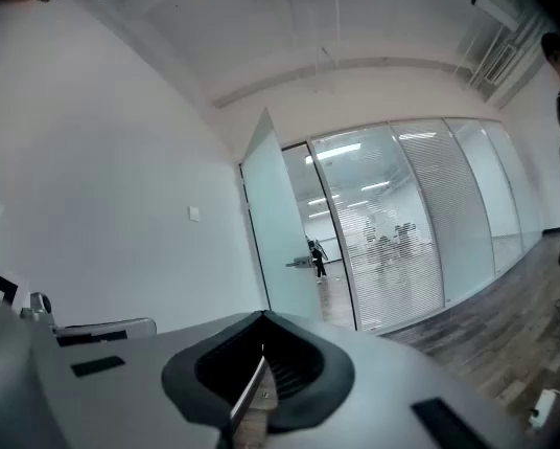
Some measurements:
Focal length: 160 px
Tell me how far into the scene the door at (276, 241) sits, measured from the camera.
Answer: Roughly 132.0 cm
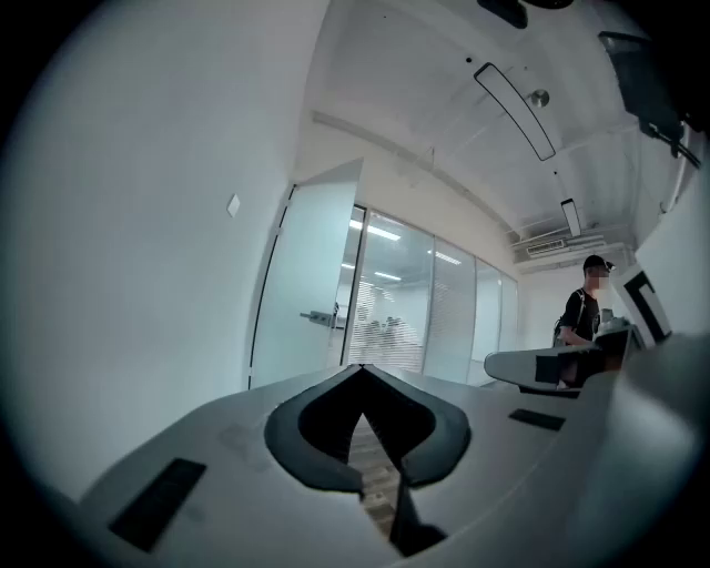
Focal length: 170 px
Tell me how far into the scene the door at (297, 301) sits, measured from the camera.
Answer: Roughly 113.0 cm
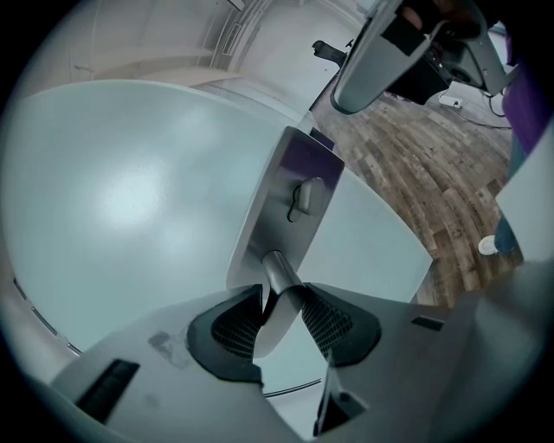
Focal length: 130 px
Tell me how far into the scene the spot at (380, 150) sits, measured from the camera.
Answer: Roughly 104.7 cm
